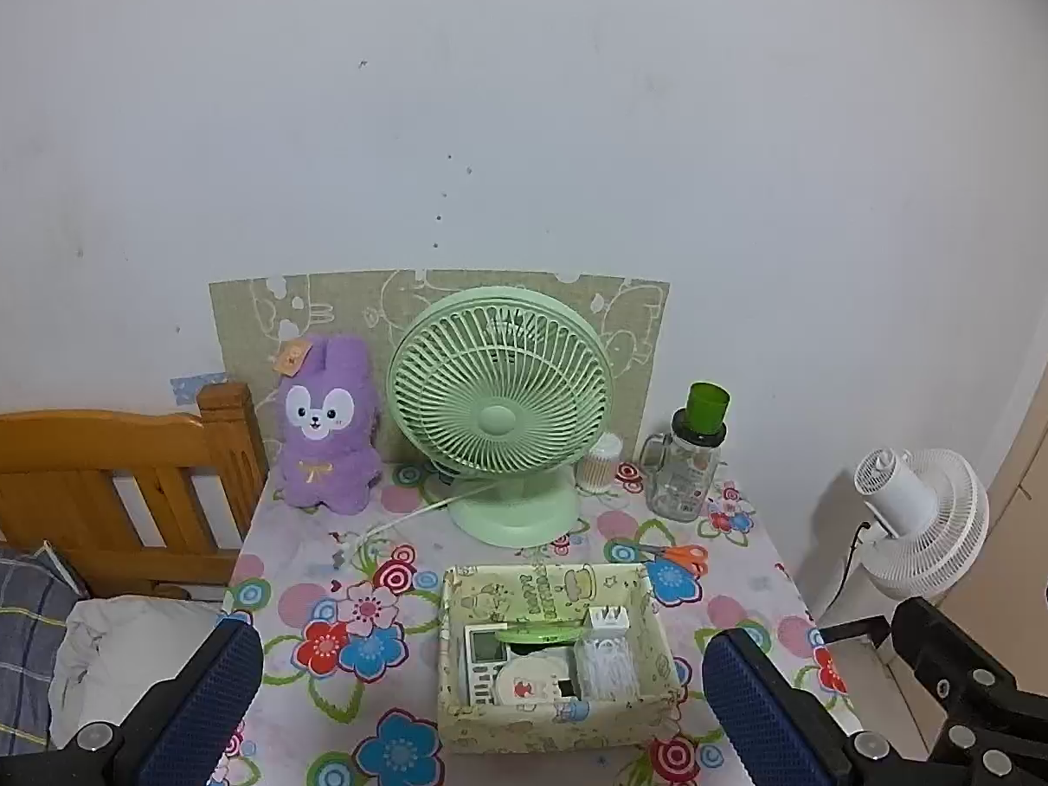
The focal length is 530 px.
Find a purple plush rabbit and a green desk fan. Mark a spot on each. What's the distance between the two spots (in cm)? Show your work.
Purple plush rabbit: pixel (331, 462), depth ≈ 64.7 cm
Green desk fan: pixel (498, 380), depth ≈ 46.3 cm
Offset across the image ≈ 21.3 cm
Depth offset = 64.7 − 46.3 = 18.4 cm
Distance = √(offset across the image² + depth offset²) = √(21.3² + 18.4²) = 28.1 cm
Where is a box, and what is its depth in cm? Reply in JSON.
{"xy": [537, 591], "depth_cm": 51.2}
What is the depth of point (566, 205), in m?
0.572
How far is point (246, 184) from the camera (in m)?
0.520
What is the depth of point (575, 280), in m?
0.634
